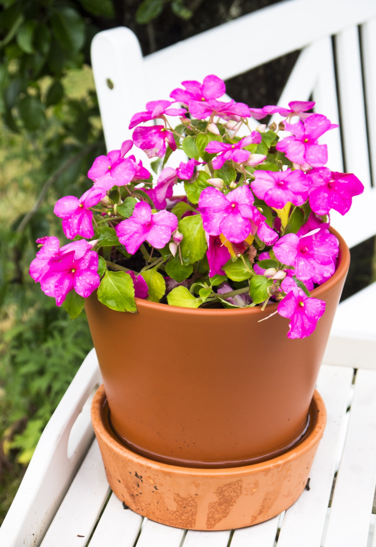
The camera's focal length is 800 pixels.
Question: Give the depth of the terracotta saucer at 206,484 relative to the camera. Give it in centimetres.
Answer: 61.2 centimetres.

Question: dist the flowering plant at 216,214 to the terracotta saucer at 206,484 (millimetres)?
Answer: 214 millimetres.

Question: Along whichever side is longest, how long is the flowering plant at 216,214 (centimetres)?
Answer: 24.1 centimetres.

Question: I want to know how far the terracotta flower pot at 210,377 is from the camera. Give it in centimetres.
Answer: 57.1 centimetres.

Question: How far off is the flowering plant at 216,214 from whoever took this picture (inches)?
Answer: 21.4 inches.

